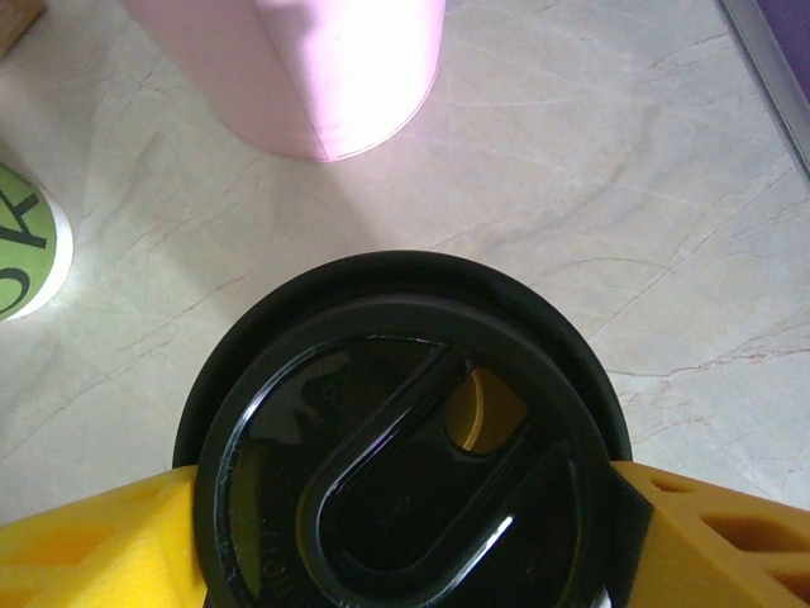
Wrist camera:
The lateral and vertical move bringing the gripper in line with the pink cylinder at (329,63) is 2.1 cm to the left and 7.2 cm up.
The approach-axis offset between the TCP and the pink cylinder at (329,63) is 8.4 cm.
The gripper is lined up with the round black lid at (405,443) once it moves 0.0 cm to the left and 1.2 cm up.
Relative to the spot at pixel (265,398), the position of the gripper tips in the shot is lower.
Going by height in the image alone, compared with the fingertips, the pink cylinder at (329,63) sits higher.
